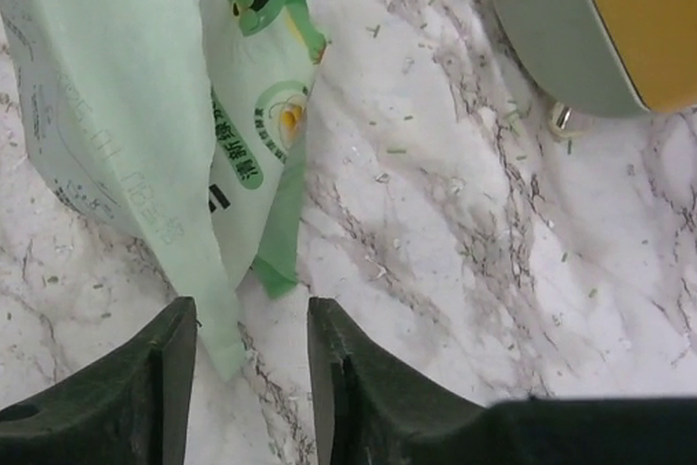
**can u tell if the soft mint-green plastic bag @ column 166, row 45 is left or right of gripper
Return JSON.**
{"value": "left"}

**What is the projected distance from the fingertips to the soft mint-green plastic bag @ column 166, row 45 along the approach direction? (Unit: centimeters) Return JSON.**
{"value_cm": 7.1}

